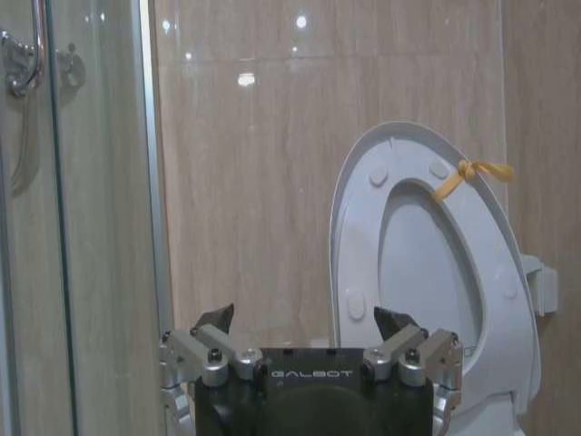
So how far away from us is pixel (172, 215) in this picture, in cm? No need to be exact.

86 cm.

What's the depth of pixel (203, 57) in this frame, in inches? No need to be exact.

33 in.

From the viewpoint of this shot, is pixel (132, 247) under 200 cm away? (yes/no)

Yes.

